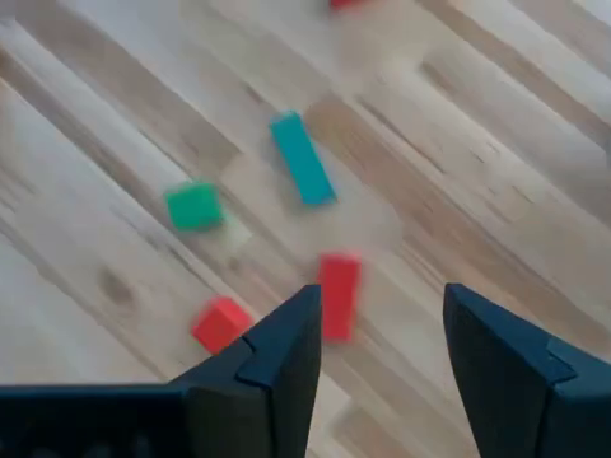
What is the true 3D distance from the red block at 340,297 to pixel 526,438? 24.7 cm
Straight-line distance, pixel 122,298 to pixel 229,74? 20.3 cm
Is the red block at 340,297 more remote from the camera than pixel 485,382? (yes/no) Yes
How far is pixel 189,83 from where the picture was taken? 34.9 cm
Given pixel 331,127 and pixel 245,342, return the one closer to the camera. Pixel 245,342
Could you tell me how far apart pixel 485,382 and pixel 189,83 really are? 33.7 cm
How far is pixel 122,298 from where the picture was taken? 35.2 cm
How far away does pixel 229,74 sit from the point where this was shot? 34.4 cm
